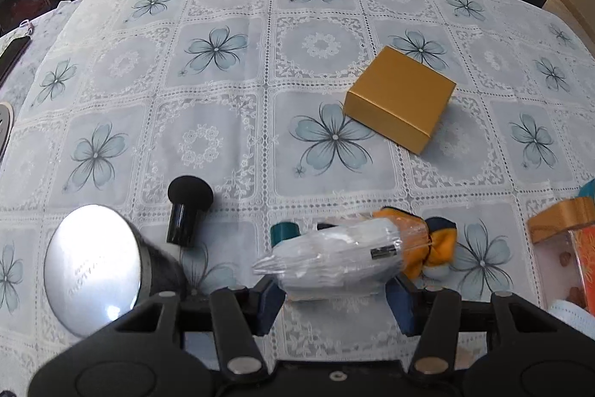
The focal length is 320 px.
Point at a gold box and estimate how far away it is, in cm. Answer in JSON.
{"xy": [399, 98], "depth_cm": 28.8}
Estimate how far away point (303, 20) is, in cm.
36.9
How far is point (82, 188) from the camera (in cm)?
24.7
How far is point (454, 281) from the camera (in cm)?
26.7
